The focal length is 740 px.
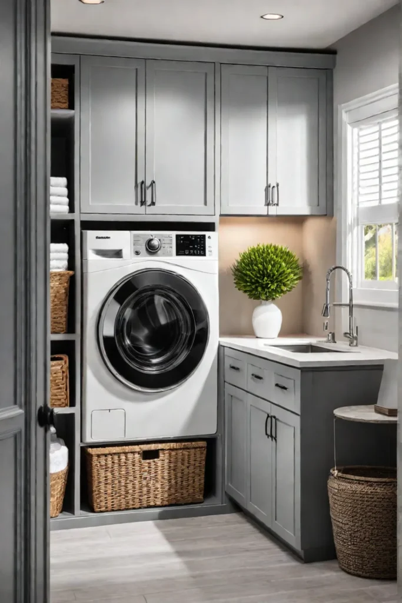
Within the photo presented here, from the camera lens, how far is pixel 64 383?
3.96 meters

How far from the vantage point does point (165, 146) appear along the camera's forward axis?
13.5 feet

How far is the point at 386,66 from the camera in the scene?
3734 millimetres

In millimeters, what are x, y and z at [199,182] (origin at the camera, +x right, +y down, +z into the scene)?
(-10, -670, 4152)

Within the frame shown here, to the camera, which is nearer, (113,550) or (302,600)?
(302,600)

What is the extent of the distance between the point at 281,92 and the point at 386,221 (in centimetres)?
101

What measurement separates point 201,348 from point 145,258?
0.59 meters

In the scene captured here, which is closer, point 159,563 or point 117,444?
point 159,563

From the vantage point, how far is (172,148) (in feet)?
13.5

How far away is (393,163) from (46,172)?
2.32m

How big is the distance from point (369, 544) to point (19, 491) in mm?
1807

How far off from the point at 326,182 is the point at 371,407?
5.14 feet

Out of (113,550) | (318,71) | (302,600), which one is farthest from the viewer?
(318,71)

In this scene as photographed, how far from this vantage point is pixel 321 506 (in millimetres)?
3332

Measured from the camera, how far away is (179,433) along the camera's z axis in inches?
162

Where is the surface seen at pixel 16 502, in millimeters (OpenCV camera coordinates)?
(-471, 511, 1884)

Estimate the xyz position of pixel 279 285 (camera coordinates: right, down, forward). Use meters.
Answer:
(0.45, -0.09, 4.26)

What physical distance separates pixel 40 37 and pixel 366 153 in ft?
8.16

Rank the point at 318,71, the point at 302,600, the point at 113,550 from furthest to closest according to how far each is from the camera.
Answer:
the point at 318,71, the point at 113,550, the point at 302,600

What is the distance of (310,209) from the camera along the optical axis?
432 centimetres

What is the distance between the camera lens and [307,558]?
132 inches

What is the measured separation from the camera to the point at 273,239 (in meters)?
4.73
